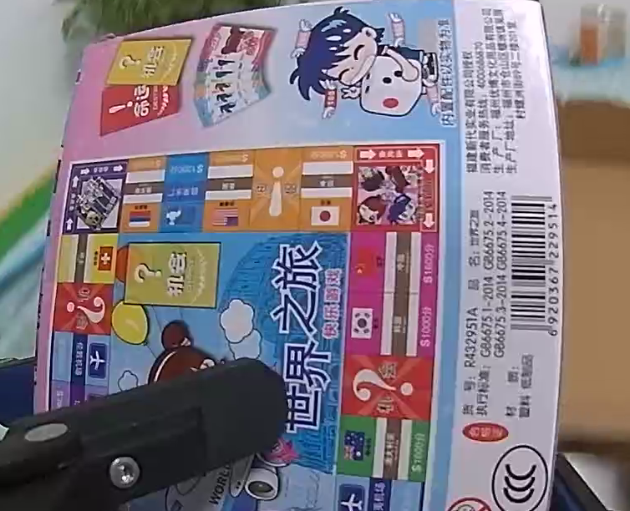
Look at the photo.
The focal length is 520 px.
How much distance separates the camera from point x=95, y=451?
73 mm.
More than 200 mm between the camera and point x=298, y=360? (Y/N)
N.
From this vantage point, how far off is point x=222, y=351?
111 mm.
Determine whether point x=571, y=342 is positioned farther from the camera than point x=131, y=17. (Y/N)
N.
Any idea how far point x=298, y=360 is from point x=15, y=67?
826 mm.
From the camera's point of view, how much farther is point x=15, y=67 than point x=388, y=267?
586 mm.
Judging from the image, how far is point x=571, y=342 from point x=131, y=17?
801 mm.
